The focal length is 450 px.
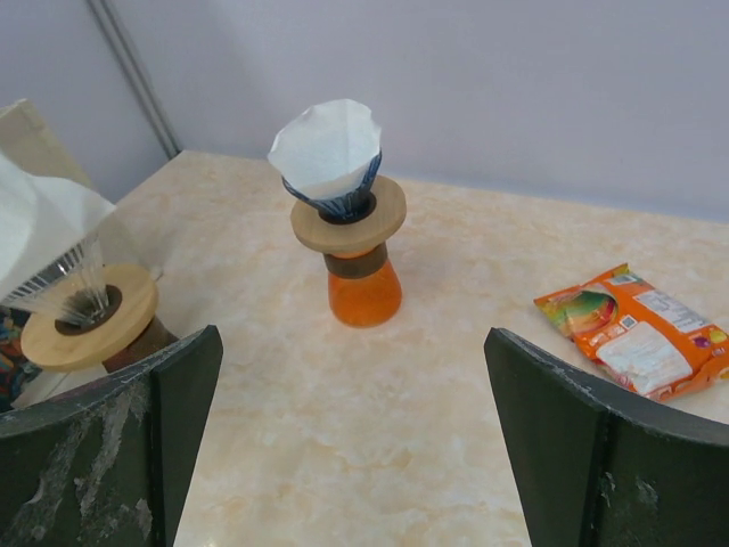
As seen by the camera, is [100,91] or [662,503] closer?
[662,503]

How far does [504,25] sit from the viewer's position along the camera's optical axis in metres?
0.52

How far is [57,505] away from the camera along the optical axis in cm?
6.8

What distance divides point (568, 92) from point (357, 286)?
0.35 metres

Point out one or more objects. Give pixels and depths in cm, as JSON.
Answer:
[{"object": "dripper", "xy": [92, 316], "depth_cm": 39.4}, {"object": "held filter", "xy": [34, 228], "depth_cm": 26.1}, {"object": "orange snack packet", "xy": [638, 331], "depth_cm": 42.6}]

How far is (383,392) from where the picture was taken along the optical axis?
46.2cm

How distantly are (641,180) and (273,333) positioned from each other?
510 mm

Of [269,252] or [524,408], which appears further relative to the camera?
[269,252]

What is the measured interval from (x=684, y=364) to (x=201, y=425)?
428 mm

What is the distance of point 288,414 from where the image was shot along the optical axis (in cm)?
46.0

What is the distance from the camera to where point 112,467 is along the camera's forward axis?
8.3cm

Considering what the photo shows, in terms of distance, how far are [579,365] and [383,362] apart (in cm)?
20.0

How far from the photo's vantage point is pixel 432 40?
57.0 cm

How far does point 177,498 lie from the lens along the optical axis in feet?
0.37

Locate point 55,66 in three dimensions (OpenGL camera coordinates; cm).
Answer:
(-51.3, 34.9, -73.2)

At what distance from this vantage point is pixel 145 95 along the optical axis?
0.87m

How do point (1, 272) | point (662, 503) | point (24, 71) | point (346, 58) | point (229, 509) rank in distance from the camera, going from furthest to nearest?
point (24, 71) → point (346, 58) → point (229, 509) → point (1, 272) → point (662, 503)

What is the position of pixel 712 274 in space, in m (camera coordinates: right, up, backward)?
(0.395, 0.004, -0.501)
